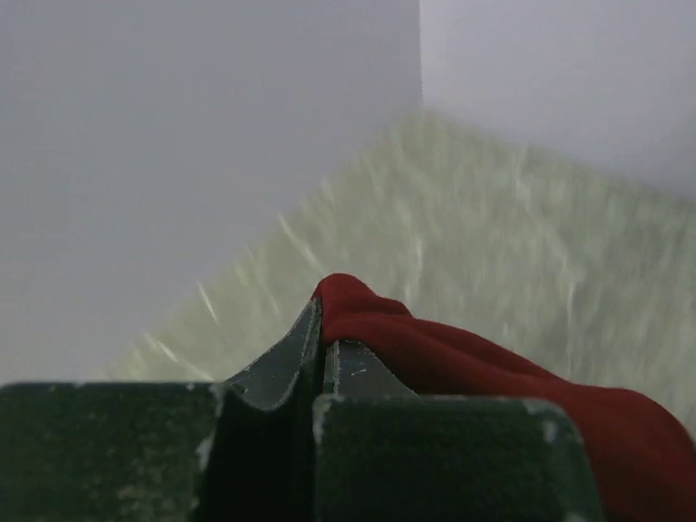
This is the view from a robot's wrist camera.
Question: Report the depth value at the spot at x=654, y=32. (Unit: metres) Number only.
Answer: 0.477

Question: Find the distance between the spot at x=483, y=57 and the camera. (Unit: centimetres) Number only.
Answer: 63.5

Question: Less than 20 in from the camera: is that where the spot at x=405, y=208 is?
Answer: No.

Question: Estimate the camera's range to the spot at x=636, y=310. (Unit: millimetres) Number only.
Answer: 479

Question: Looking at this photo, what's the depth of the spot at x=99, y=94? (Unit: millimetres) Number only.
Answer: 391

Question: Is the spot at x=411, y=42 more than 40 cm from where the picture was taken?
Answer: Yes.

